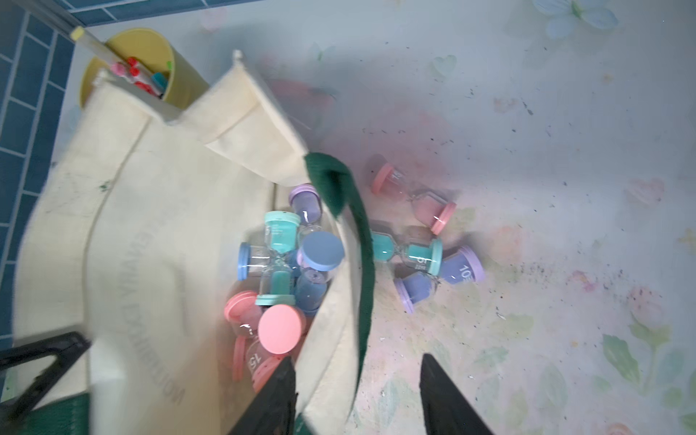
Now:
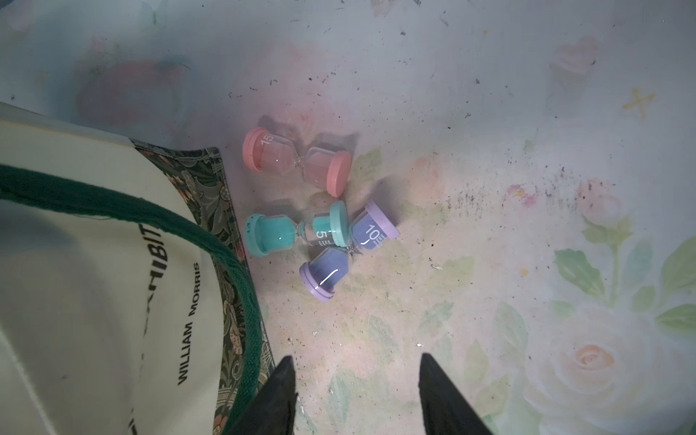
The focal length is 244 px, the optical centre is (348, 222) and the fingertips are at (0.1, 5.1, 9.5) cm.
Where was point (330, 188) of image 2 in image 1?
[436, 227]
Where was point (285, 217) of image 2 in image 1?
[388, 236]
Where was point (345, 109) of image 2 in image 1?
[454, 170]
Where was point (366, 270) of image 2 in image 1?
[440, 300]
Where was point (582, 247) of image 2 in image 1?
[626, 338]
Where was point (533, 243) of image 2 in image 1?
[586, 322]
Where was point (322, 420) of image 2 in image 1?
[368, 417]
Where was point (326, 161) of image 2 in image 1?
[437, 205]
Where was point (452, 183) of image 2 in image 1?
[528, 253]
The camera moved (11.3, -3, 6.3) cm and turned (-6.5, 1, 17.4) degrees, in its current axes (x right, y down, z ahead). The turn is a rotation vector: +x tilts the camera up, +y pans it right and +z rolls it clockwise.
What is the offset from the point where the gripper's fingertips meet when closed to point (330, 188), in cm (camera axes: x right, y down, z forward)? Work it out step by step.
Same point in image 1: (436, 227)
Lens distortion: small
Without the rotation = (436, 227) rotated by (6.5, -1, -17.4) degrees = (425, 174)
Shift in x = 425 - 330 = 95 px
Pixels from centre = 425 - 348 = 77 px
Depth = (focal length * move right - pixels from centre * move ahead) / shift = (244 * 11.3 - 77 * 6.3) / 95 = (2757.2 - 485.1) / 95 = 2272.1 / 95 = 23.9 cm
Right of the camera: about -1.9 cm
Down from the camera: about -3.1 cm
From the fingertips = (right, down, depth) - fingertips = (-1.9, -3.1, 23.9) - (0.1, 5.1, 9.5) = (-2.0, -8.2, 14.4) cm
Between the fingers? no
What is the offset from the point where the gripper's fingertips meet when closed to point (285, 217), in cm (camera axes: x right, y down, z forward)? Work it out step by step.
Same point in image 1: (388, 236)
Lens distortion: small
Without the rotation = (388, 236) rotated by (6.5, -1, -17.4) degrees = (382, 197)
Shift in x = 382 - 285 = 97 px
Pixels from centre = 382 - 348 = 34 px
Depth = (focal length * move right - pixels from centre * move ahead) / shift = (244 * 11.3 - 34 * 6.3) / 97 = (2757.2 - 214.2) / 97 = 2543 / 97 = 26.2 cm
Right of the camera = (x - centre x) * depth / focal length = (285 - 348) * 26.2 / 244 = -6.8 cm
Down from the camera = (y - centre y) * depth / focal length = (217 - 222) * 26.2 / 244 = -0.5 cm
From the fingertips = (right, down, depth) - fingertips = (-6.8, -0.5, 26.2) - (0.1, 5.1, 9.5) = (-6.9, -5.6, 16.7) cm
Between the fingers? no
